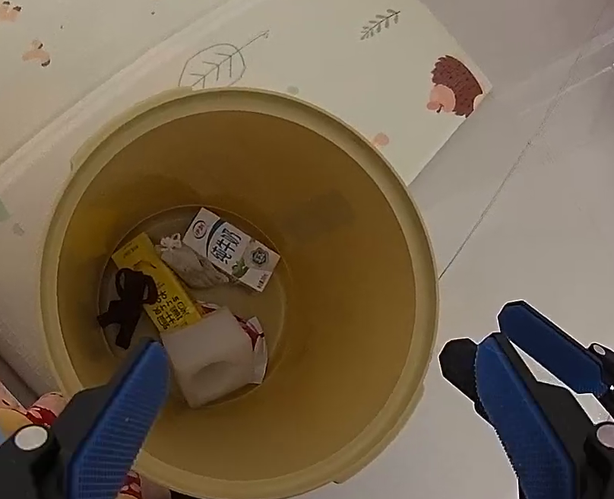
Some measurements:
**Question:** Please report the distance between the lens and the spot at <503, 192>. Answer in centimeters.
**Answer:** ~79.2 cm

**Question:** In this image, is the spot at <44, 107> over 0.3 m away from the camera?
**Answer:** yes

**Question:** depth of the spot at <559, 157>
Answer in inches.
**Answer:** ~34.7 in

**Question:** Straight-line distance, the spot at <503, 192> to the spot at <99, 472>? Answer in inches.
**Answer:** ~32.7 in

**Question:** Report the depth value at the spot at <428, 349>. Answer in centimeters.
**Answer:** ~34.1 cm

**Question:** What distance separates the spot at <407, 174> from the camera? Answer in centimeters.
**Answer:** ~70.2 cm

